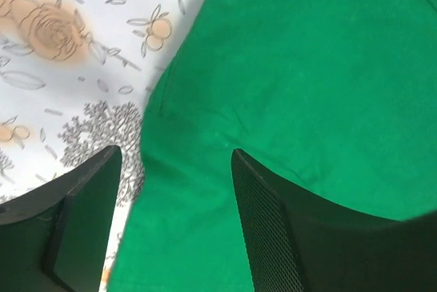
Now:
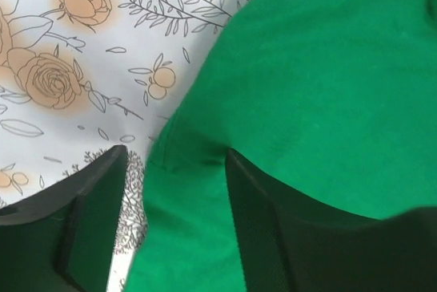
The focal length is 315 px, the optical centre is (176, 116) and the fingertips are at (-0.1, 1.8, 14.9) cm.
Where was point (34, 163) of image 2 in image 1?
[35, 116]
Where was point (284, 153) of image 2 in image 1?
[271, 102]
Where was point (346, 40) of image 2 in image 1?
out of view
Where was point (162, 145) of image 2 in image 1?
[159, 95]
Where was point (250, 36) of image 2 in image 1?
out of view
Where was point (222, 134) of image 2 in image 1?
[214, 83]
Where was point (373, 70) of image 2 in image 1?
[352, 21]
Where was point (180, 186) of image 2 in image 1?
[175, 136]
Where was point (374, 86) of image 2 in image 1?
[353, 37]
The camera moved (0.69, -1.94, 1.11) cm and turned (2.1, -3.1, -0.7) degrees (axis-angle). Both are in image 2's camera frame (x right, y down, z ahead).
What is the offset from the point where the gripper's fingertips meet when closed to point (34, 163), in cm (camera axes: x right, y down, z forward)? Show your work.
Same point in image 1: (35, 116)
Lens distortion: small
Corrected for the turn = (35, 116) rotated by (-2.1, 3.1, 0.7) degrees = (55, 126)
Shift in y = 126 - 163 = -37 px
Pixels from centre = 126 - 116 = 10 px
Depth = (focal length * move down - pixels from centre * move ahead) / shift = (315 * (-1.94) - 10 * 1.11) / (-37) = (-611.1 - 11.1) / (-37) = -622.2 / (-37) = 16.8 cm
Right of the camera = (x - centre x) * depth / focal length = (34 - 176) * 16.8 / 315 = -7.6 cm
Down from the camera = (y - centre y) * depth / focal length = (163 - 116) * 16.8 / 315 = 2.5 cm
From the fingertips = (right, down, depth) - fingertips = (-7.6, 2.5, 16.8) - (-0.1, 1.8, 14.9) = (-7.5, 0.7, 1.9) cm
Would closing now pinch that exact spot? no
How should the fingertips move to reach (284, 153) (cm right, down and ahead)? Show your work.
Same point in image 1: (271, 102)
Lens distortion: small
Corrected for the turn = (271, 102) rotated by (-2.1, 3.1, 0.7) degrees = (290, 115)
Shift in y = 115 - 153 = -38 px
Pixels from centre = 115 - 116 = -1 px
Depth = (focal length * move down - pixels from centre * move ahead) / shift = (315 * (-1.94) - (-1) * 1.11) / (-38) = (-611.1 - (-1.11)) / (-38) = -609.99 / (-38) = 16.1 cm
Right of the camera = (x - centre x) * depth / focal length = (284 - 176) * 16.1 / 315 = 5.5 cm
Down from the camera = (y - centre y) * depth / focal length = (153 - 116) * 16.1 / 315 = 1.9 cm
From the fingertips = (right, down, depth) - fingertips = (5.5, 1.9, 16.1) - (-0.1, 1.8, 14.9) = (5.6, 0.1, 1.2) cm
Would closing now pinch that exact spot? no
